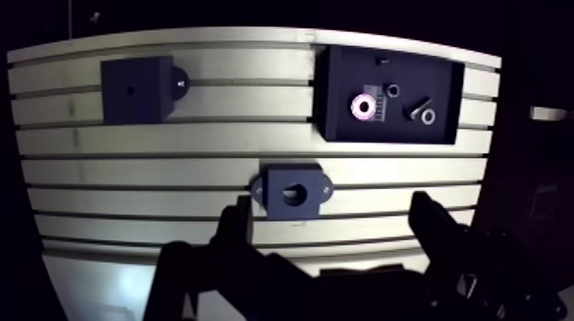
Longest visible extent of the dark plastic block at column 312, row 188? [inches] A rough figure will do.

5 inches

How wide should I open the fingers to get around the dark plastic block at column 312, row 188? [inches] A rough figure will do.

3 inches

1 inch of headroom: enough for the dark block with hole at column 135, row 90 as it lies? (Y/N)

N

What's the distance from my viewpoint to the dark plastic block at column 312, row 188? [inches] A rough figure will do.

18 inches

